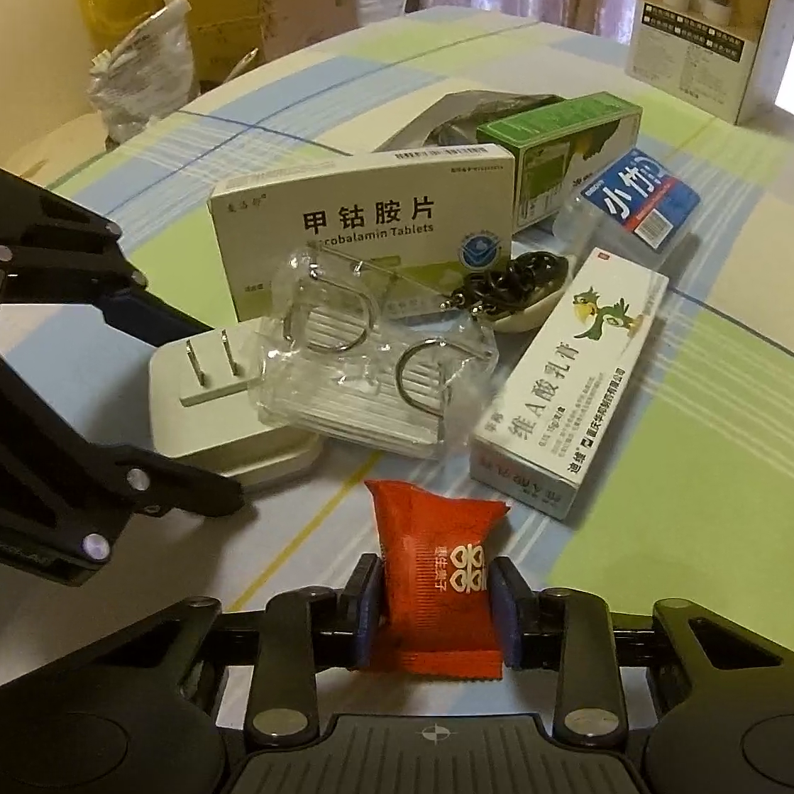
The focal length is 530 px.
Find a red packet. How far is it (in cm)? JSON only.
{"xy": [437, 576], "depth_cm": 13.2}
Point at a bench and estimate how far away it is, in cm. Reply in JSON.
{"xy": [756, 448], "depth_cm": 19.8}
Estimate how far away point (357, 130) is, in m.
0.35
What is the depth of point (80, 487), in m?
0.12
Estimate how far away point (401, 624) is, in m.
0.13
